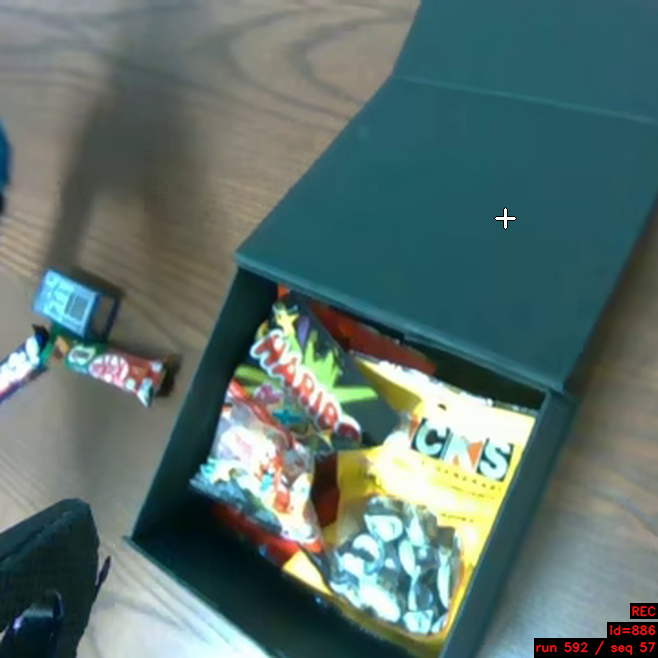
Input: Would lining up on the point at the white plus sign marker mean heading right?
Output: Yes.
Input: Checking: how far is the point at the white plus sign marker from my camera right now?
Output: ~32.0cm.
